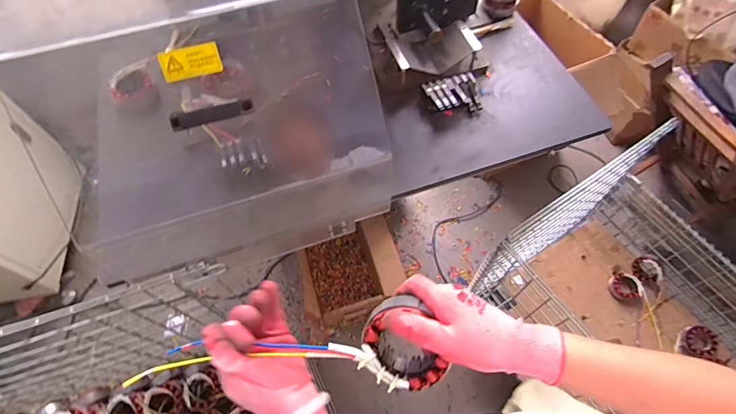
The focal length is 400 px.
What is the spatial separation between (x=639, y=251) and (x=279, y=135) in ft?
3.923

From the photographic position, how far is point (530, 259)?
52.37 inches

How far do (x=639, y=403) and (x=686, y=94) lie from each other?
0.993m

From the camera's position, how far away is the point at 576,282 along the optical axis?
128.7 cm

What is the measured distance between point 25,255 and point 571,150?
6.572 feet

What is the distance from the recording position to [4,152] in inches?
48.71

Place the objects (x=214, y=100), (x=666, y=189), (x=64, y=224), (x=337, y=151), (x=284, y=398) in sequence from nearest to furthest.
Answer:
(x=284, y=398)
(x=214, y=100)
(x=337, y=151)
(x=64, y=224)
(x=666, y=189)

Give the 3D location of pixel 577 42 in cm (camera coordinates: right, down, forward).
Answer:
(73.3, -57.3, 139.1)

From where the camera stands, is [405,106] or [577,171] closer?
[405,106]

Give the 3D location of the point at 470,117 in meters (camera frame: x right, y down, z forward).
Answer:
(0.208, -0.182, 0.812)

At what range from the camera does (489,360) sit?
1.127 ft

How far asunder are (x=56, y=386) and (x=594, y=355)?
1043 millimetres

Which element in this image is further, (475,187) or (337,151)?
(475,187)

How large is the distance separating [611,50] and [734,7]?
0.369 metres

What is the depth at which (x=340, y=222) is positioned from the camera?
2.400ft

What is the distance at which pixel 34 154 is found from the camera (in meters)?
1.340

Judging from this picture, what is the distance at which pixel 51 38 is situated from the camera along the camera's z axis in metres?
0.483

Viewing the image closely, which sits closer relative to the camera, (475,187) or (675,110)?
(675,110)

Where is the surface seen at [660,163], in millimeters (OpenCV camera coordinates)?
(1112, -165, 1512)

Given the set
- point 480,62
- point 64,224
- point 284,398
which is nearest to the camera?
point 284,398

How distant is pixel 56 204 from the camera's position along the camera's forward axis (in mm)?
1392

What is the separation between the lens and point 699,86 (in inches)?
44.69

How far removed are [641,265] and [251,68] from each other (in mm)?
1282
